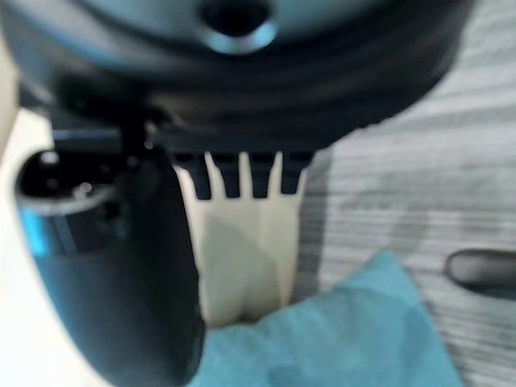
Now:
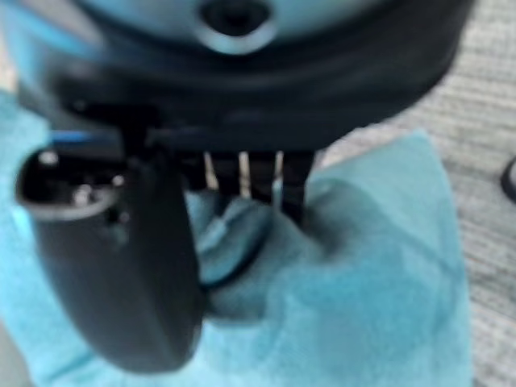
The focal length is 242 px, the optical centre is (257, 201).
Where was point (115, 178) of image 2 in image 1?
on the gripper
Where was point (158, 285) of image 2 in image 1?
on the gripper
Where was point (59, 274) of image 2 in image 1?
on the gripper
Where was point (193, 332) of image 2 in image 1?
on the gripper
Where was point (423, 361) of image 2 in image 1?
out of view
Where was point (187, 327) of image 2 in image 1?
on the gripper
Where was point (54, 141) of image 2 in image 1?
on the gripper
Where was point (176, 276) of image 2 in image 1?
on the gripper
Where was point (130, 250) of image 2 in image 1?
on the gripper
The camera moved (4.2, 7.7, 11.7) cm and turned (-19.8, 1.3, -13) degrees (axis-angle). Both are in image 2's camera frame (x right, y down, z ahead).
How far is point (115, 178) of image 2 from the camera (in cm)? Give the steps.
In image 1: it moves with the camera, so can't triangulate
Depth ≈ 6.1 cm
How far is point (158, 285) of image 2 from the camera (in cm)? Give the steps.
In image 1: it moves with the camera, so can't triangulate
Depth ≈ 7.4 cm
